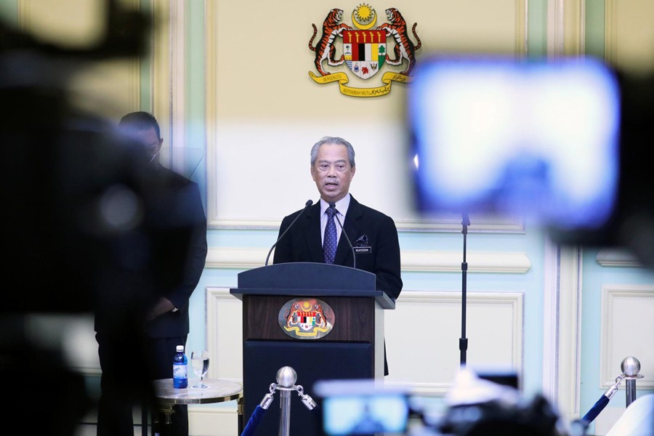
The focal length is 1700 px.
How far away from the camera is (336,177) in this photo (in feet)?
20.8

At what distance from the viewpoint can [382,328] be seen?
18.8 ft

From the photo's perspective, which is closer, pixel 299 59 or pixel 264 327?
pixel 264 327

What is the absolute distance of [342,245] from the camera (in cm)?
618

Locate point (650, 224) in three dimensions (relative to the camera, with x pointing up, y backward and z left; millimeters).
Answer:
(-1, -384, -73)

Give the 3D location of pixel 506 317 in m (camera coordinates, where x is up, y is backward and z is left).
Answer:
(-0.53, -9.15, -0.97)

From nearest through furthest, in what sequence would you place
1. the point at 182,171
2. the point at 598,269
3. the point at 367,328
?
the point at 182,171 → the point at 367,328 → the point at 598,269

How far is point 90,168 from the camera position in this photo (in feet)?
1.36

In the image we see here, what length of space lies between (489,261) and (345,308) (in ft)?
12.9

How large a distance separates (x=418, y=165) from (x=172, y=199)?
84 millimetres

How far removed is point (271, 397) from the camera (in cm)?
389

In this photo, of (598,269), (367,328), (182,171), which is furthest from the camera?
(598,269)

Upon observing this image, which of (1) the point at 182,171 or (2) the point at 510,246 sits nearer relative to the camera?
(1) the point at 182,171

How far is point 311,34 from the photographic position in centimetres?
949

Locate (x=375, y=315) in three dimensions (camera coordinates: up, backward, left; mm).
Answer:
(-300, -5273, -150)

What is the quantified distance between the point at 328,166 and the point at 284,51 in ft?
10.6

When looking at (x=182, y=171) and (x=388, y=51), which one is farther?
(x=388, y=51)

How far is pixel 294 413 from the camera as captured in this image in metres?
5.30

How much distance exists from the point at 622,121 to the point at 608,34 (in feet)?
0.86

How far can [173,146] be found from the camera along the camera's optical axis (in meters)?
0.57

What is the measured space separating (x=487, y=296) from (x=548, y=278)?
0.35 meters

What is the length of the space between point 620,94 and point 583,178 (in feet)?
0.18

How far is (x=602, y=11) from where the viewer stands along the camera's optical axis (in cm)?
228
